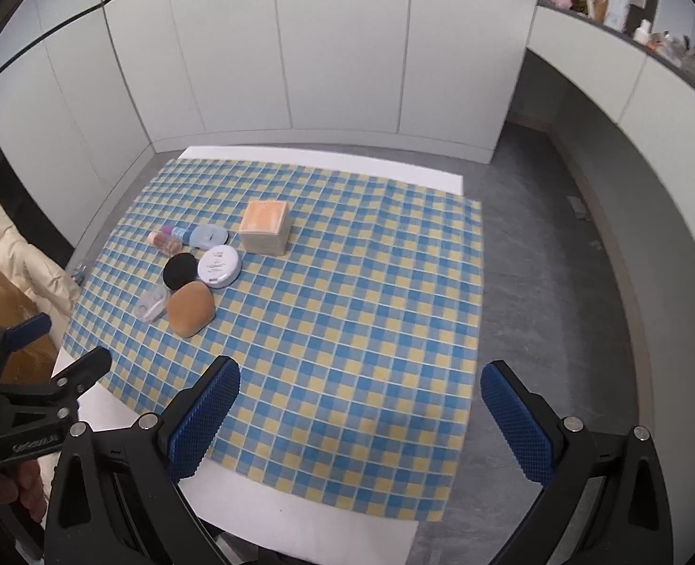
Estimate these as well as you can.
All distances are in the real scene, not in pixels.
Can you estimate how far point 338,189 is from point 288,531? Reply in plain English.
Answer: In the real scene, point 288,531 and point 338,189 are separated by 18.1in, point to point.
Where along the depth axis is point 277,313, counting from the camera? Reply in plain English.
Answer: Measured from the camera, point 277,313 is 13.1in away.
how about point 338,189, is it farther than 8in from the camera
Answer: Yes
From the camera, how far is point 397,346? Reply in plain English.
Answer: In camera coordinates, point 397,346 has a depth of 12.2in.
